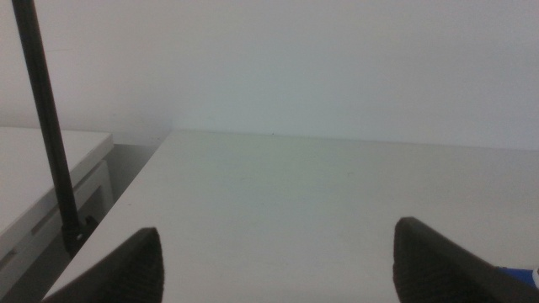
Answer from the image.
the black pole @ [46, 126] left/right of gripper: Left.
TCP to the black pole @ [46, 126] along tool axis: 12.3 inches.
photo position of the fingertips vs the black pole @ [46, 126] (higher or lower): Lower.
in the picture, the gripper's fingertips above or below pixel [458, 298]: Above.
